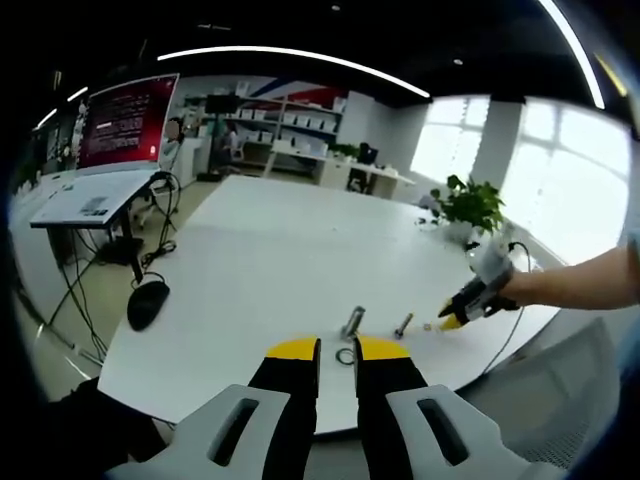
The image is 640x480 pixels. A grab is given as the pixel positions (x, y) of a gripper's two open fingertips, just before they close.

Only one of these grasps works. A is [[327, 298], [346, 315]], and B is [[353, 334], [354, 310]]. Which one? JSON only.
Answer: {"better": "B", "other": "misses"}

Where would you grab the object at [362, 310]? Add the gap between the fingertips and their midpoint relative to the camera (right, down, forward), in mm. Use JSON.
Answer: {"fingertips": [[344, 312], [366, 330]], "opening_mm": 48, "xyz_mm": [36, 127, 333]}

